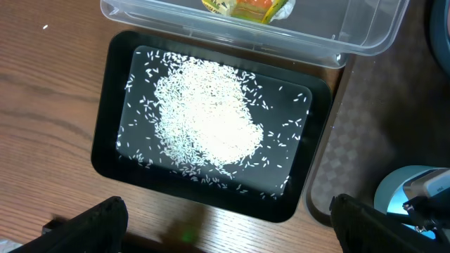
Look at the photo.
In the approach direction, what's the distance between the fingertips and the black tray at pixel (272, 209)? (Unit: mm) Approximately 160 mm.
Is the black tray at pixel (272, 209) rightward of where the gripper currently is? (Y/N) Y.
